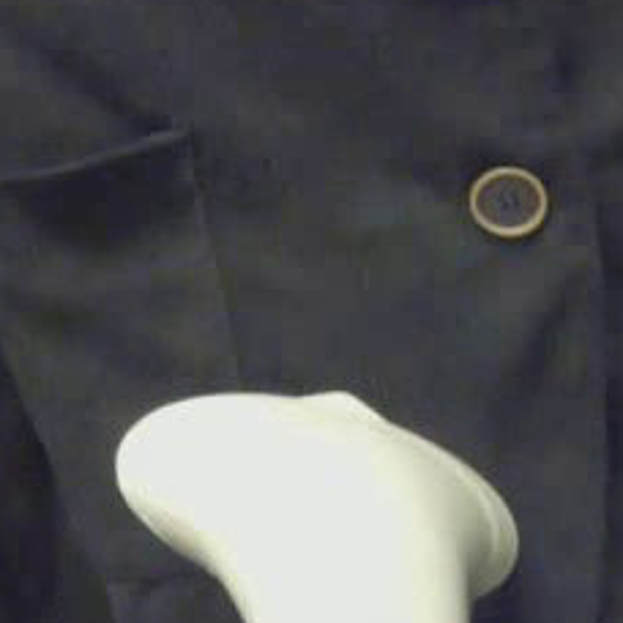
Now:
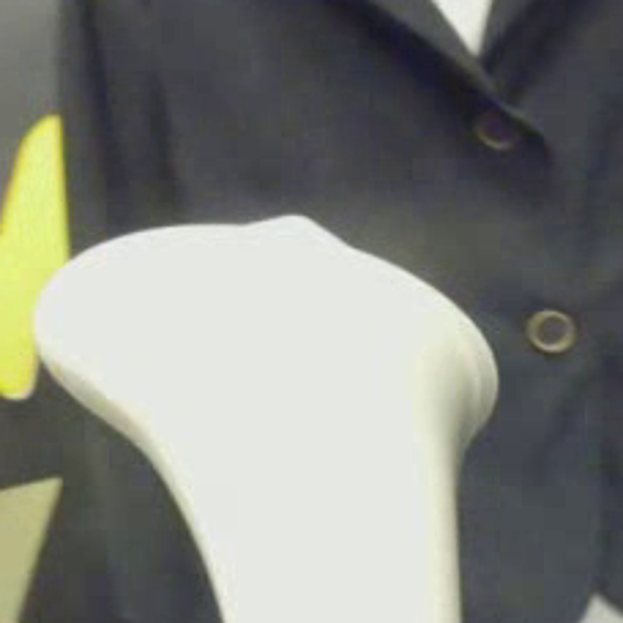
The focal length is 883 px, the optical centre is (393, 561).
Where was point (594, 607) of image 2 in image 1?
out of view
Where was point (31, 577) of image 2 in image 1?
out of view
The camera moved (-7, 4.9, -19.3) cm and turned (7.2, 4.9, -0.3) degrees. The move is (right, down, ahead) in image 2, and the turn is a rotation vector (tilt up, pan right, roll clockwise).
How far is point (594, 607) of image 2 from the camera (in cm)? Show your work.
In image 1: out of view, so can't triangulate
Depth ≈ 49.9 cm
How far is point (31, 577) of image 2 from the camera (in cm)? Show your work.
In image 1: out of view, so can't triangulate
Depth ≈ 42.0 cm
